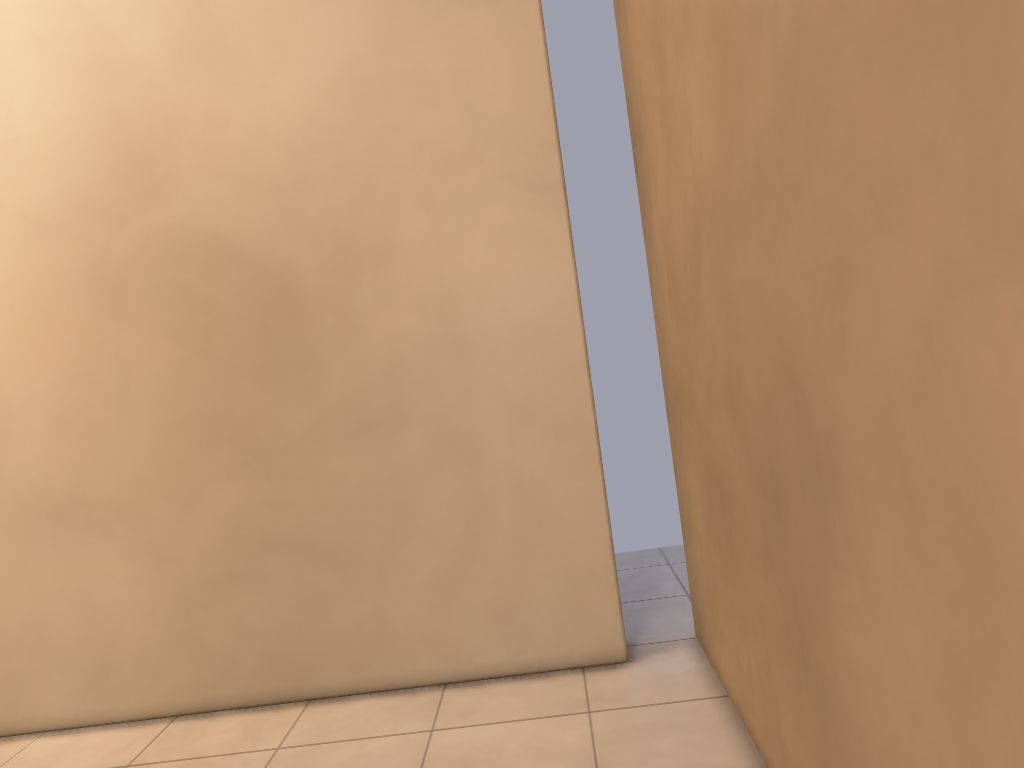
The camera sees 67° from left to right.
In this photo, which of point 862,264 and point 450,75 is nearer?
point 862,264

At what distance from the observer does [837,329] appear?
682 millimetres

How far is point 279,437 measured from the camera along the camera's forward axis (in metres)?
1.68

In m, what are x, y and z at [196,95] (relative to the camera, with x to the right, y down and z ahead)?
(-0.670, -0.612, 1.657)

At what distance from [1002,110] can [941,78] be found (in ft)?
0.21

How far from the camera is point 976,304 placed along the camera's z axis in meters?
0.46

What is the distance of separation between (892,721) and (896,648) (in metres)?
0.08

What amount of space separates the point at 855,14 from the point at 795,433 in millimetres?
424

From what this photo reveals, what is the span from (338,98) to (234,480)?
0.84 m

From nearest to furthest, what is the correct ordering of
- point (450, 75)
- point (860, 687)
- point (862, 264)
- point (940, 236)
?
point (940, 236) → point (862, 264) → point (860, 687) → point (450, 75)

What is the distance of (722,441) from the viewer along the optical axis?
1.20m

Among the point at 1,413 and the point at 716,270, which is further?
the point at 1,413

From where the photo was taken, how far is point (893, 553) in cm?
62.8

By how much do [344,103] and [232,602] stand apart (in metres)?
1.10

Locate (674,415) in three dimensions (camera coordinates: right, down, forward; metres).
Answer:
(0.339, 0.066, 1.630)

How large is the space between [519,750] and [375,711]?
0.38 metres

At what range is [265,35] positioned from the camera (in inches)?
64.83

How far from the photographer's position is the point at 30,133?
167.3 centimetres

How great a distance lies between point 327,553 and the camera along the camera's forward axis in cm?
168.5

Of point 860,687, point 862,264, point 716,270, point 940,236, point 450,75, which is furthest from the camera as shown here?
point 450,75

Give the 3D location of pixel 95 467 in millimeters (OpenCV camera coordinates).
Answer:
(-905, 181, 1696)

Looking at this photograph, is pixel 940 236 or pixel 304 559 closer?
pixel 940 236

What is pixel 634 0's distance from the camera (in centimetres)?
144.5
